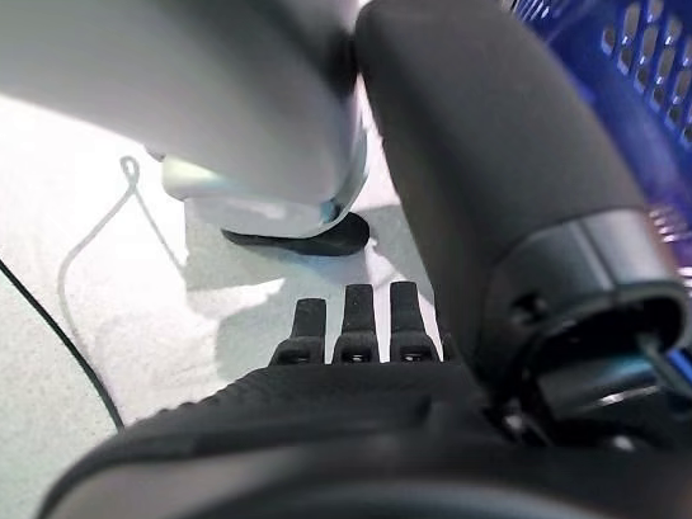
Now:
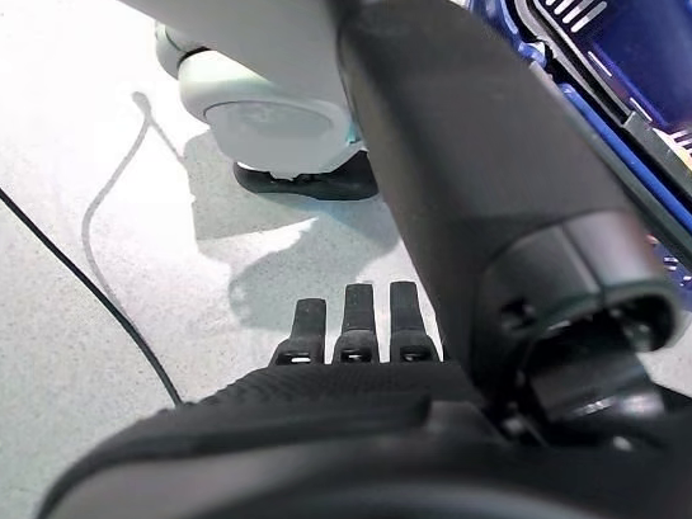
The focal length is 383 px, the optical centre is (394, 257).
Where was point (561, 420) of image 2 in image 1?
on the gripper
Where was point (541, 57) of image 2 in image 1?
hidden
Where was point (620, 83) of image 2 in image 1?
hidden
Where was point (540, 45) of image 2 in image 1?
hidden
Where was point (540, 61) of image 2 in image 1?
hidden
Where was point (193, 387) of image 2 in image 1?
hidden
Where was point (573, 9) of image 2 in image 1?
hidden
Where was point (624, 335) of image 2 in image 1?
on the gripper
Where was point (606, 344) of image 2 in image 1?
on the gripper
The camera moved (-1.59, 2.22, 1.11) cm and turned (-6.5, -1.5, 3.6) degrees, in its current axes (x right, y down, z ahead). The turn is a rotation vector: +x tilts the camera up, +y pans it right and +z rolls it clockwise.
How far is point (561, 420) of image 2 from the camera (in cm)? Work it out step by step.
Match in image 1: it moves with the camera, so can't triangulate
Depth ≈ 5.6 cm
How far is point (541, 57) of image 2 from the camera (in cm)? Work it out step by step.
Match in image 1: hidden, so can't triangulate
Depth ≈ 21.9 cm
